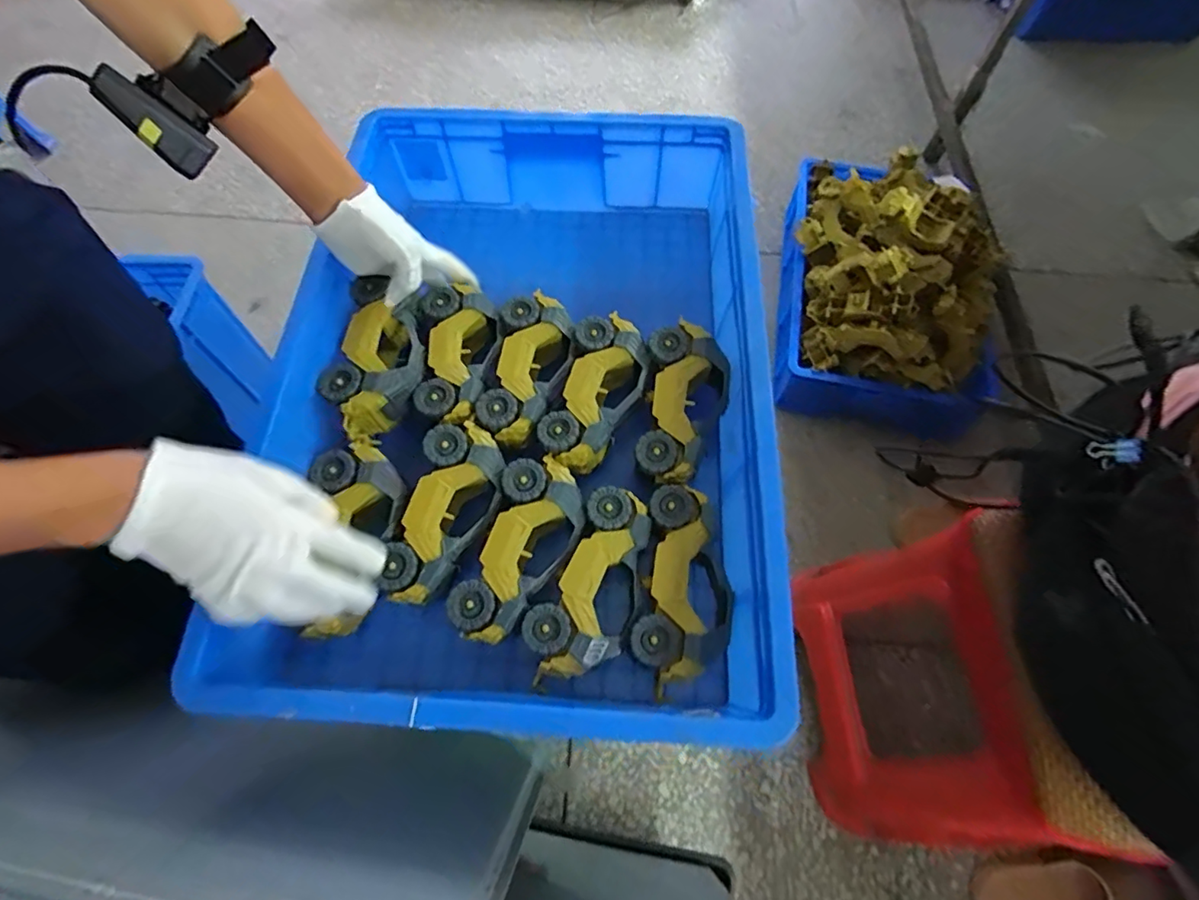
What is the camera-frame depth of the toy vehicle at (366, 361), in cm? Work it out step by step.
Edge pixels: (414, 294), (362, 441)
Real span across the view ≈ 14.7 cm
Span in the image = √((414 − 362)² + (441 − 294)²) = 156 px
Focal length ≈ 540 px
Distance = focal length × real span / span in the image = 540 × 14.7 / 156 = 50.9 cm
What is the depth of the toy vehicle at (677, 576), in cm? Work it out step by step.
Edge pixels: (690, 487), (659, 699)
Real span across the view ≈ 18.2 cm
Span in the image = √((690 − 659)² + (699 − 487)²) = 214 px
Distance = focal length × real span / span in the image = 540 × 18.2 / 214 = 45.9 cm
